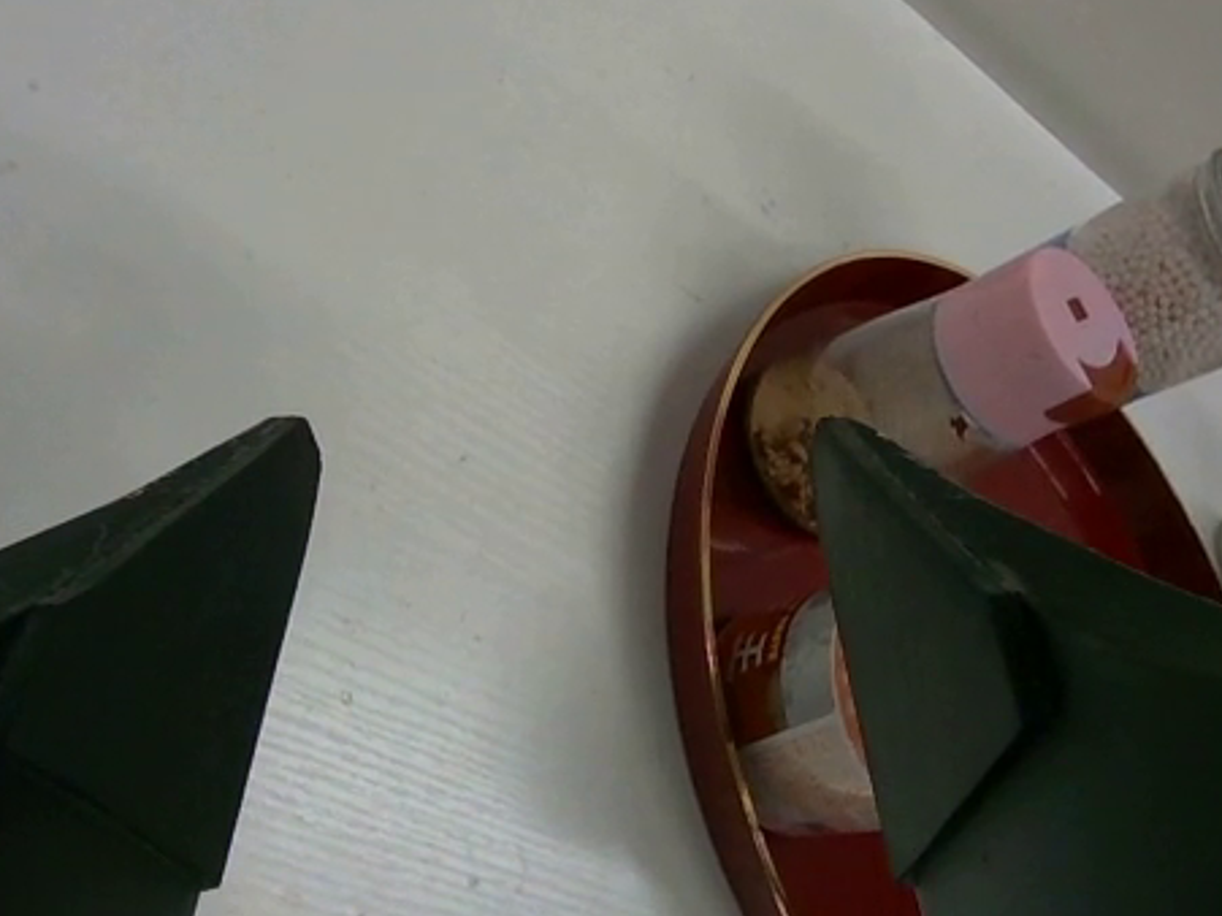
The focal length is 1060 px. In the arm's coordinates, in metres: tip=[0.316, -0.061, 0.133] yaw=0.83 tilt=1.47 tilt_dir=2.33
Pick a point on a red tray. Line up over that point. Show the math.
Red tray: pixel (819, 898)
Going straight down, the gripper lands at: (240, 638)
Error right in the image ≈ 0.169 m
Error up in the image ≈ -0.044 m
Image right, in the arm's axes = (cos(yaw), sin(yaw)) = (cos(0.83), sin(0.83)) = (0.675, 0.738)
Image up, in the arm's axes = (-sin(yaw), cos(yaw)) = (-0.738, 0.675)
Move = error right · image right + error up · image up = 0.169 · (0.675, 0.738) + (-0.044) · (-0.738, 0.675) = (0.147, 0.095) m
Target = tip + move = (0.316, -0.061) + (0.147, 0.095) = (0.463, 0.034) m
Distance to move = √(0.147² + 0.095²) = 0.175 m
Lined up to begin with (within 0.02 m)? 0.175 ≥ 0.02, so no
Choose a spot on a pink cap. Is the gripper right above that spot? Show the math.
Pink cap: pixel (1036, 348)
Going straight down, the gripper lands at: (240, 638)
Error right in the image ≈ 0.154 m
Error up in the image ≈ 0.075 m
Image right, in the arm's axes = (cos(yaw), sin(yaw)) = (cos(0.83), sin(0.83)) = (0.675, 0.738)
Image up, in the arm's axes = (-sin(yaw), cos(yaw)) = (-0.738, 0.675)
Move = error right · image right + error up · image up = 0.154 · (0.675, 0.738) + 0.075 · (-0.738, 0.675) = (0.049, 0.164) m
Target = tip + move = (0.316, -0.061) + (0.049, 0.164) = (0.365, 0.103) m
Distance to move = √(0.049² + 0.164²) = 0.171 m
Lined up (within 0.02 m)? 0.171 ≥ 0.02, so no
